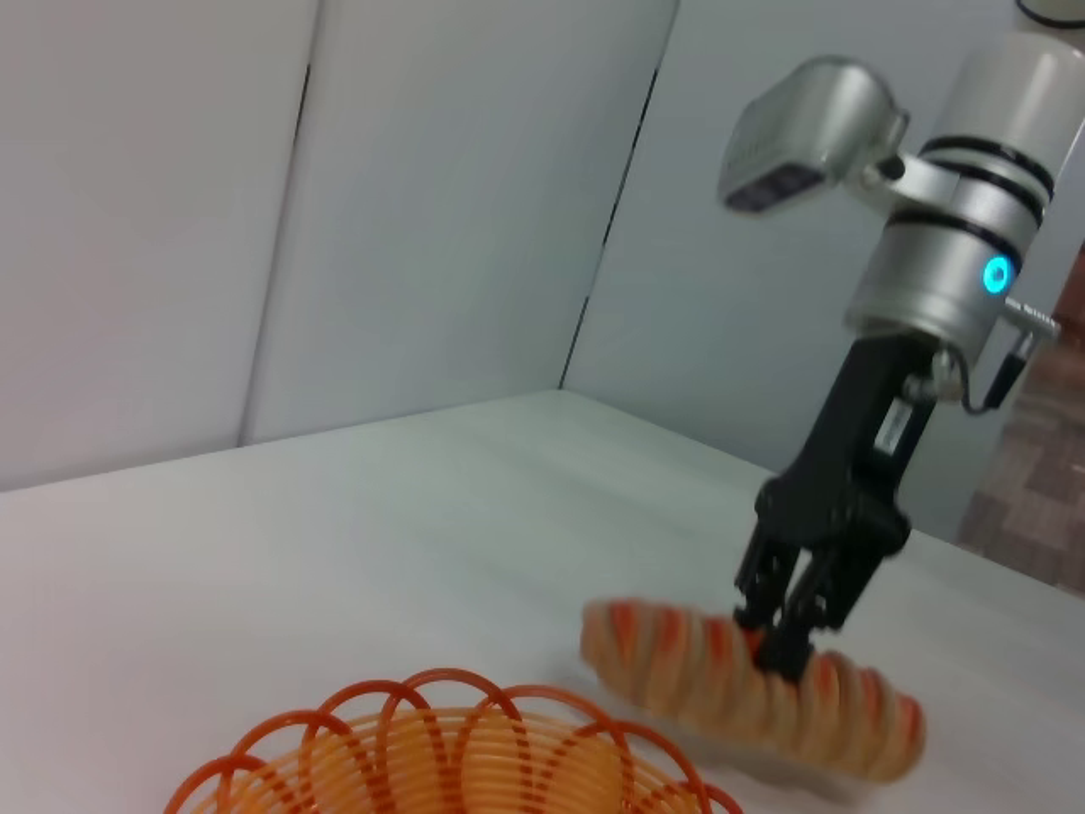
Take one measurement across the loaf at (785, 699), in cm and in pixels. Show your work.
Real size ≈ 13.1 cm
Endpoints: (583, 637), (924, 743)
Size in pixels = sqrt((924 - 583)^2 + (743 - 637)^2) = 357 px
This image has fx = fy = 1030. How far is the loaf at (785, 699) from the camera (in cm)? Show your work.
Depth = focal length * real size / size in pixels = 1030 * 13.1 / 357 = 37.8 cm
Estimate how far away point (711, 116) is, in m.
0.821
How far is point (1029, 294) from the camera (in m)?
0.813
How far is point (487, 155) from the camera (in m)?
0.679
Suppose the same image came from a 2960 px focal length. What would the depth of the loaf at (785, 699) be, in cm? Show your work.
Depth = focal length * real size / size in pixels = 2960 * 13.1 / 357 = 108.6 cm
